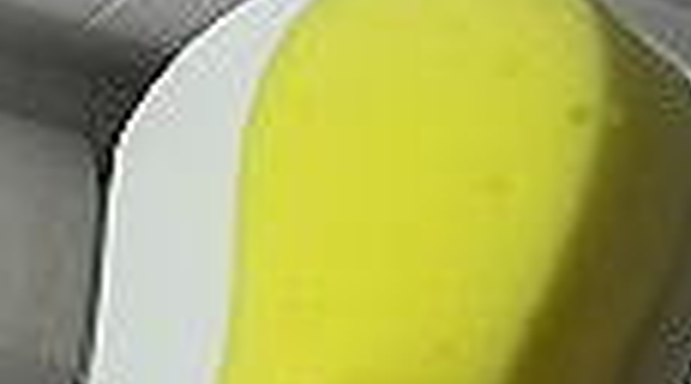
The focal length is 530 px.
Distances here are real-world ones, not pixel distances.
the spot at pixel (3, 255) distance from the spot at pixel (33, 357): 87 mm
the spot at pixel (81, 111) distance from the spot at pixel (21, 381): 381 mm
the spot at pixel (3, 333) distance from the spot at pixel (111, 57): 339 mm
